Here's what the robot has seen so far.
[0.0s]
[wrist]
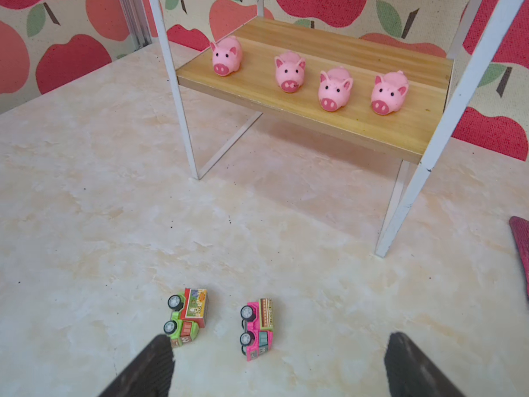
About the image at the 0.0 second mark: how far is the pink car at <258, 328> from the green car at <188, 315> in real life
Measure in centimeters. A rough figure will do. 7 centimeters.
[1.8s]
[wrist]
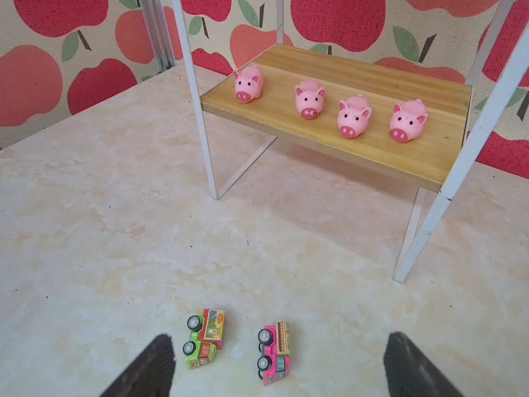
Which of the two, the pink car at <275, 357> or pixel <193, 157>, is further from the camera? Pixel <193, 157>.
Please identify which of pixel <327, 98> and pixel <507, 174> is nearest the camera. Pixel <327, 98>.
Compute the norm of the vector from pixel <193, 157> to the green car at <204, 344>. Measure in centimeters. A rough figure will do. 32 centimeters.
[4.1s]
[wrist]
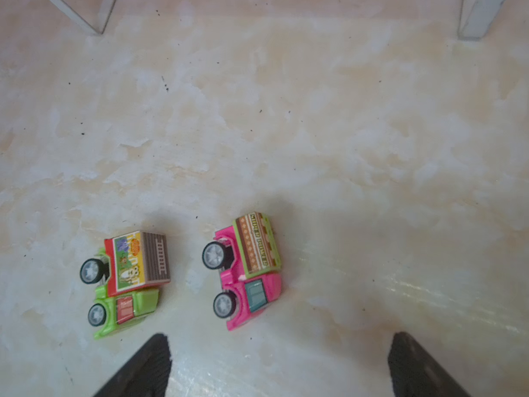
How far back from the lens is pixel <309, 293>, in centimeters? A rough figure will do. 16 centimeters.
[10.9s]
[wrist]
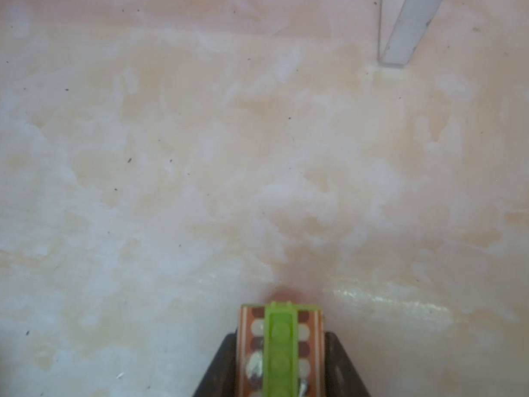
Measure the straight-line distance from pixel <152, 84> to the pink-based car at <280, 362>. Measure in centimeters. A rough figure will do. 13 centimeters.
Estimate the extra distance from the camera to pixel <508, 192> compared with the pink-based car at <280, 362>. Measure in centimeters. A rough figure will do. 3 centimeters.
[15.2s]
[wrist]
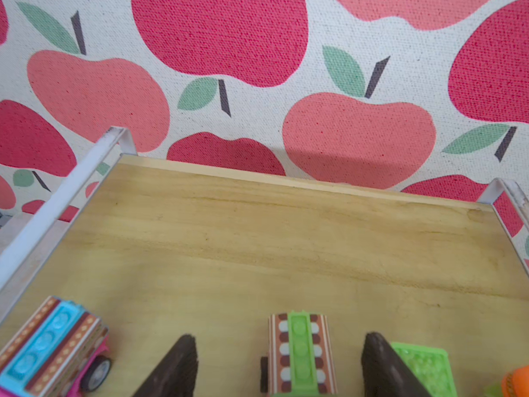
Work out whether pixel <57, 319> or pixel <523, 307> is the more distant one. Pixel <523, 307>.
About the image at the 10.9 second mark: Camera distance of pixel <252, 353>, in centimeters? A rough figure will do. 8 centimeters.
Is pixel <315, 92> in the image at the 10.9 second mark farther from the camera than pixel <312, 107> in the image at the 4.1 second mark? No.
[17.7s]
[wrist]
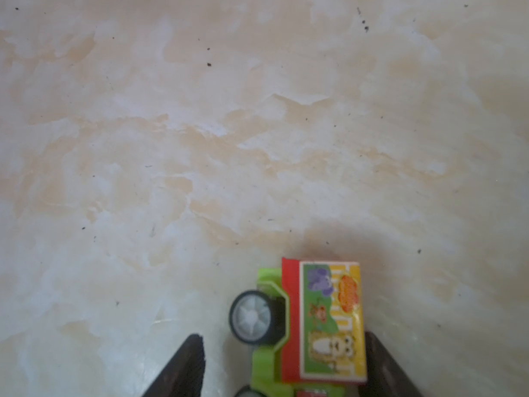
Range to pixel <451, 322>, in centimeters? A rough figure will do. 10 centimeters.
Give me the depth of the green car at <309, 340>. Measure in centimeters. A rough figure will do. 8 centimeters.
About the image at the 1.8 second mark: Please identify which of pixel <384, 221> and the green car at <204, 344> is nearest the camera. The green car at <204, 344>.
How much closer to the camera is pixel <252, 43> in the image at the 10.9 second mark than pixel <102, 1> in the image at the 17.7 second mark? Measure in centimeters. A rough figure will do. 4 centimeters.
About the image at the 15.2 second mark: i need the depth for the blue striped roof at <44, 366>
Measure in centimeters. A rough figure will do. 11 centimeters.
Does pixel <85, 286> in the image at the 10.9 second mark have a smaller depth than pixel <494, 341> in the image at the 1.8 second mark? Yes.
